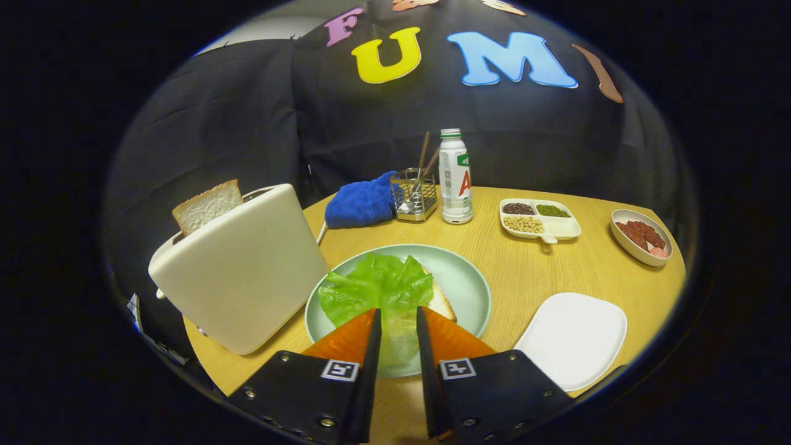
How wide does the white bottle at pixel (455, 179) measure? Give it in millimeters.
60 millimeters
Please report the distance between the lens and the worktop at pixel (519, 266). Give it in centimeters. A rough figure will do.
25 centimeters
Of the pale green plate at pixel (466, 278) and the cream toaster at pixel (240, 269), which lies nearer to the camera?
the cream toaster
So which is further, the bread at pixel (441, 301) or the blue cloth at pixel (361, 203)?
the blue cloth
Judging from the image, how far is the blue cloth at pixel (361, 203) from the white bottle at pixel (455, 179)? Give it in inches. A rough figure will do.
8 inches
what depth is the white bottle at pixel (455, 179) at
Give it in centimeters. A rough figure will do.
35 centimeters
